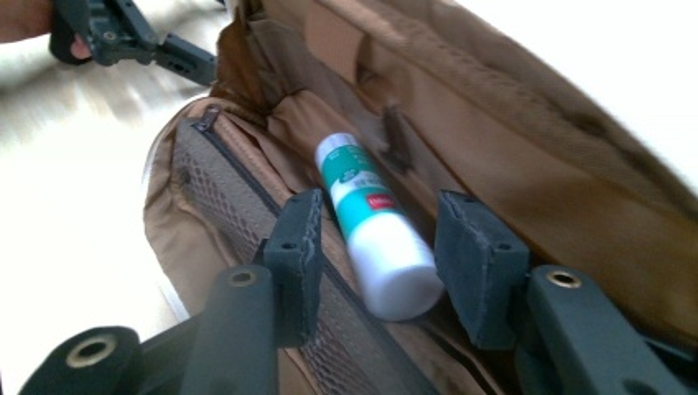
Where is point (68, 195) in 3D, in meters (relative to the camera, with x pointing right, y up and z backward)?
(-0.172, 0.001, -0.218)

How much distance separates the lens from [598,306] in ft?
0.199

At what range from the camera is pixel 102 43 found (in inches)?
7.86

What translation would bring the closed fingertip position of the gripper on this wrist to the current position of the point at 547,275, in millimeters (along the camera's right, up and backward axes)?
(29, -9, 44)

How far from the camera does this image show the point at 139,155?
0.752 feet

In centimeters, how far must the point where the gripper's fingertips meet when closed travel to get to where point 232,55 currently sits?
12.2

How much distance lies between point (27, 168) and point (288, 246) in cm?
25.6

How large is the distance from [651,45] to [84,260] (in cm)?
36.7

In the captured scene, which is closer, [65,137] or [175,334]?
[175,334]

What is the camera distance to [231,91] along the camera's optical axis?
18.8 centimetres

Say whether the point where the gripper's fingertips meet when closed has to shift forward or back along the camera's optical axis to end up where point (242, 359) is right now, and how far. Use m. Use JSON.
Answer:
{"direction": "back", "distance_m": 0.062}

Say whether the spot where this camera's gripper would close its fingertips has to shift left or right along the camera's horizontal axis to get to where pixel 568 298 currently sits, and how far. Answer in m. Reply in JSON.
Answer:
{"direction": "right", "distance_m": 0.030}

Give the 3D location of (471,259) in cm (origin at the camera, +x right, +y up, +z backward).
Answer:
(2.7, -1.3, -7.7)

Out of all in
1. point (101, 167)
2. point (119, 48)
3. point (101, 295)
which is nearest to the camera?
point (101, 295)

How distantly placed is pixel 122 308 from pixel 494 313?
179mm

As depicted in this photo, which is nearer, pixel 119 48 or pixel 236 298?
pixel 236 298

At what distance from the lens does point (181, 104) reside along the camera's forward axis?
9.87 inches

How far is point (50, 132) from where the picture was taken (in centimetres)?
25.0

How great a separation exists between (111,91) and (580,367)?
0.320 metres

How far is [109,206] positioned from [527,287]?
0.226 m

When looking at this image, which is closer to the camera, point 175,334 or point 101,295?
point 175,334

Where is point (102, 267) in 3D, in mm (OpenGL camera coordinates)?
(-131, -38, -190)

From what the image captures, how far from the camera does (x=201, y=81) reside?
0.245 metres

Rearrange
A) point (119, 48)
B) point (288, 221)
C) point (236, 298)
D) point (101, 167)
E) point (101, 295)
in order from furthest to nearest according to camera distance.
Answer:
point (101, 167) > point (119, 48) > point (101, 295) > point (288, 221) > point (236, 298)

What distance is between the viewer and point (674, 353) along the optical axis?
0.189ft

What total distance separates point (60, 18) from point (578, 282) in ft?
1.151

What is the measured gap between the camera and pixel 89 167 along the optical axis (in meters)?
0.229
